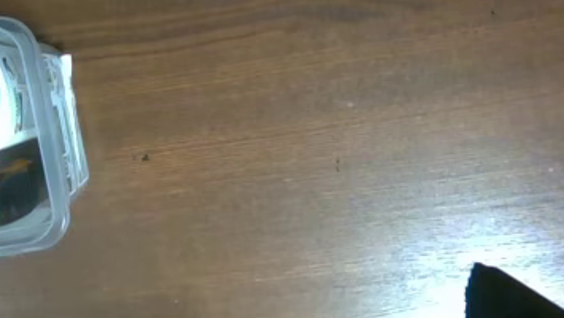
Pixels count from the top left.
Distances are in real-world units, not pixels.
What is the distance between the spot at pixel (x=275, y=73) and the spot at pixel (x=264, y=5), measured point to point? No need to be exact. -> 5 cm
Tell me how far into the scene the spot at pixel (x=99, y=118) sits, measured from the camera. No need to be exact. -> 37 cm
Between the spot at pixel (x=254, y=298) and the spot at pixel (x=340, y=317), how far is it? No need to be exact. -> 7 cm
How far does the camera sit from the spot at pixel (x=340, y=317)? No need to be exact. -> 42 cm
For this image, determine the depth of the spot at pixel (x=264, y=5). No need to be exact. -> 37 cm
